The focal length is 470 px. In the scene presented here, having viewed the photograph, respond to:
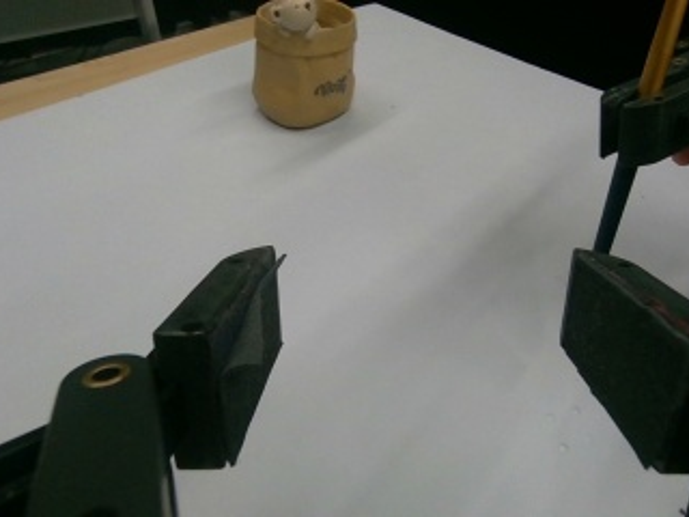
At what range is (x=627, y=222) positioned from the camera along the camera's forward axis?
0.335m

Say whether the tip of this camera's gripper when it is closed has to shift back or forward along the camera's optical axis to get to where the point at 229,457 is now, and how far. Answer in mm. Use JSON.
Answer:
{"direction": "back", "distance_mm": 30}

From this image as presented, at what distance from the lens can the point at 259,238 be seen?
0.301 metres

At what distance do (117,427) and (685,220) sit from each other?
0.407 metres

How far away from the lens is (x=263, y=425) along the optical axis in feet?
0.715

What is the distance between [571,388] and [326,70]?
280 mm

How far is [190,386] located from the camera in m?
0.076

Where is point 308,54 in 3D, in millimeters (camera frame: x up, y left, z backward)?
(150, 25, -346)

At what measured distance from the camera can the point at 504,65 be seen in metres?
0.507

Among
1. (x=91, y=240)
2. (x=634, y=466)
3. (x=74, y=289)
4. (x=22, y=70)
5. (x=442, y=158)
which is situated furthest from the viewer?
(x=22, y=70)

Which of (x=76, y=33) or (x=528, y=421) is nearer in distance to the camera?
(x=528, y=421)

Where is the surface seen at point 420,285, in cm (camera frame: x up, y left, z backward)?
(-1.6, -4.7, -28.2)

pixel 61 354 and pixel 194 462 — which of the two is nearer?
pixel 194 462

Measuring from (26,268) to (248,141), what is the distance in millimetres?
175

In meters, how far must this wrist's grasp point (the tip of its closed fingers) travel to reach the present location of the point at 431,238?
0.204

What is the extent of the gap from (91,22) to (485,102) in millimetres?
1603

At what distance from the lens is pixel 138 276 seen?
0.275 m

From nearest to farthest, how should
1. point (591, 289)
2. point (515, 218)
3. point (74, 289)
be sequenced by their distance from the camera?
point (591, 289)
point (74, 289)
point (515, 218)

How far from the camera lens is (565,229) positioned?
1.068 ft

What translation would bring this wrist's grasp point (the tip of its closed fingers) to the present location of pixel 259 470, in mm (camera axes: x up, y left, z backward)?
(-84, 54, -91)

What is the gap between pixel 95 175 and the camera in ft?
1.101

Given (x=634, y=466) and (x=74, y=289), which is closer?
(x=634, y=466)

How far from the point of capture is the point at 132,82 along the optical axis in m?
0.430

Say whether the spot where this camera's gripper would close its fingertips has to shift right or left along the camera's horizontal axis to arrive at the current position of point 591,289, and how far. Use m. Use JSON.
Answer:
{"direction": "right", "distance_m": 0.025}

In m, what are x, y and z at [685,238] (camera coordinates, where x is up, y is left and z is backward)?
(0.015, -0.253, -0.327)

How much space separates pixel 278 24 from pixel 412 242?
0.179m

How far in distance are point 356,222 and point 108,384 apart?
0.252 meters
